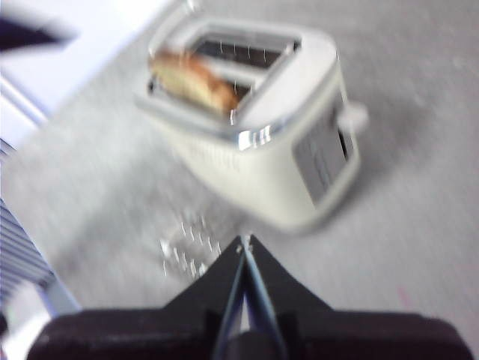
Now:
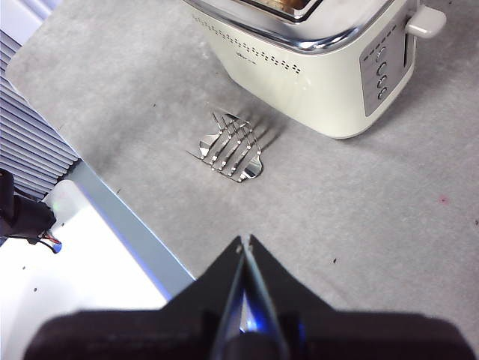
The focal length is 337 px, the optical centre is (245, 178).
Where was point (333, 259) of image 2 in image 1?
out of view
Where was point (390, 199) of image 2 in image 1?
[349, 293]
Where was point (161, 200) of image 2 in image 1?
[117, 303]
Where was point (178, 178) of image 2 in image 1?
[137, 278]
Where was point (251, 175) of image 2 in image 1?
hidden
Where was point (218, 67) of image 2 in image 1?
[185, 167]
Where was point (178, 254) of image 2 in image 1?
out of view
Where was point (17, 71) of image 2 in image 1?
[4, 178]
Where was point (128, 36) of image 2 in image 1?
[109, 144]
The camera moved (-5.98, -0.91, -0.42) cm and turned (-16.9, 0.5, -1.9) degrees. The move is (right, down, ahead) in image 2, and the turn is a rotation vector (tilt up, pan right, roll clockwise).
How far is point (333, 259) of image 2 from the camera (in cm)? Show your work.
In image 1: out of view, so can't triangulate
Estimated depth ≈ 38.5 cm
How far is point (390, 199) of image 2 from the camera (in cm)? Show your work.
In image 1: (349, 293)
Lens distortion: small
Without the rotation = (349, 293) rotated by (16.9, -0.5, 1.9) degrees = (338, 192)
Disparity in x = 338 - 390 = -52 px
Pixels from centre = 338 - 245 = 93 px
Depth = (focal length · move right - pixels from centre · move ahead) / disparity = (337 · (-5.98) - 93 · (-0.42)) / (-52) = (-2015.26 - (-39.06)) / (-52) = -1976.2 / (-52) = 38.0 cm
